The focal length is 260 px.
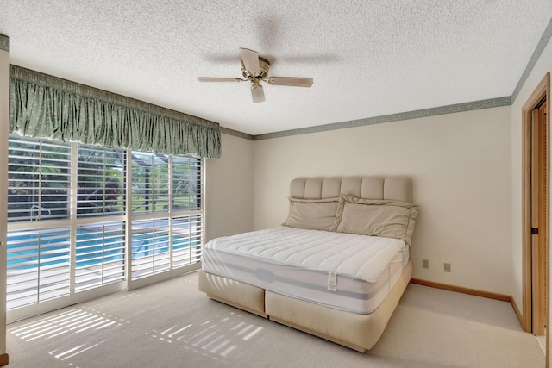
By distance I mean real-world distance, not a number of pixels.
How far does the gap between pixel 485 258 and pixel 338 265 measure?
7.25 ft

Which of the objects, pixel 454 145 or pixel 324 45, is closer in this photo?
pixel 324 45

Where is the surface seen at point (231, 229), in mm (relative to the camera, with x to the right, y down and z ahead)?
(-818, 842, 4711)

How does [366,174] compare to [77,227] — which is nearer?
[77,227]

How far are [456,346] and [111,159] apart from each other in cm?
398

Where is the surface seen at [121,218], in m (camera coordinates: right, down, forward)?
(-1.94, 0.43, 3.21)

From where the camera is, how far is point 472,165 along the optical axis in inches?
125

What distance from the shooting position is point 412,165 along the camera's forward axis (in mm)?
3568

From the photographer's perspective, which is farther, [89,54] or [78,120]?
[78,120]

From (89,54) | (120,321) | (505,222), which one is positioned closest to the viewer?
(89,54)

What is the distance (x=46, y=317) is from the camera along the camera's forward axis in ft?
8.36

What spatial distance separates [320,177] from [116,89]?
3117 mm

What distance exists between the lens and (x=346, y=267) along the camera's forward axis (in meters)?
2.09

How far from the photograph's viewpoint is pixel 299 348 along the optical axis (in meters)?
2.09

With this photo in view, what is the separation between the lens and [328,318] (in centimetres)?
206

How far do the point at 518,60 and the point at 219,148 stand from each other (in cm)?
373

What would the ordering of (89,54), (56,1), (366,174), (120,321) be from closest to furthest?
(56,1)
(89,54)
(120,321)
(366,174)

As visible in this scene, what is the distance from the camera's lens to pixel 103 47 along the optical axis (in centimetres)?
199

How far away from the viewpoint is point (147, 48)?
2.01 metres

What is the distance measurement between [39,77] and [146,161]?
133 cm

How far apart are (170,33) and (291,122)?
105 inches

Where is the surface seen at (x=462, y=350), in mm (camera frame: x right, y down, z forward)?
(1500, 1337, 2055)

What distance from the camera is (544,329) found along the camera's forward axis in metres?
2.19
